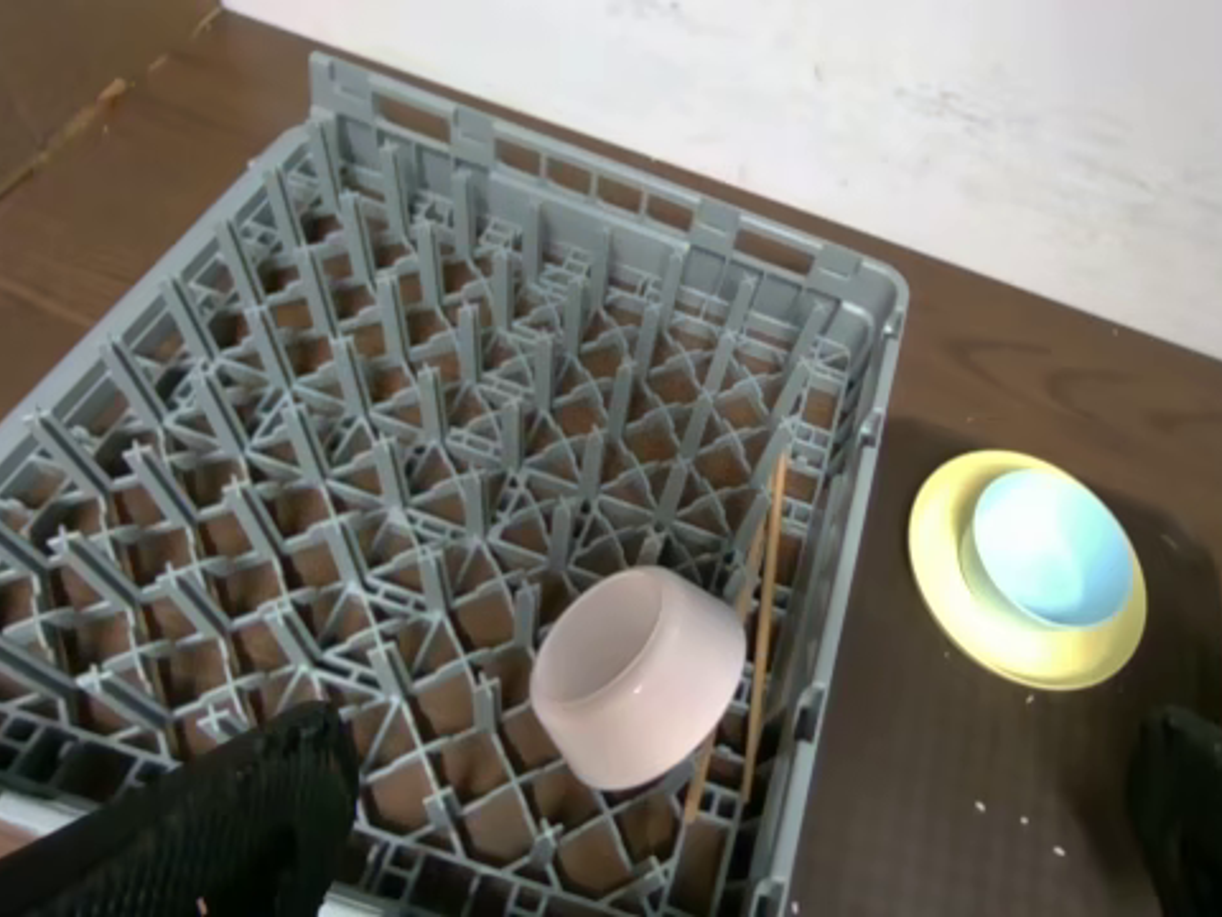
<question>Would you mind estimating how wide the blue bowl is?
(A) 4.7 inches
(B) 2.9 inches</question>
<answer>A</answer>
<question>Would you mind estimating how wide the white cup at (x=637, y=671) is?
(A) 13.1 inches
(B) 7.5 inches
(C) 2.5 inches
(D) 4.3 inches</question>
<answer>D</answer>
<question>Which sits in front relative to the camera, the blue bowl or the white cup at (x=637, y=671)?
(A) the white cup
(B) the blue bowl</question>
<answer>A</answer>
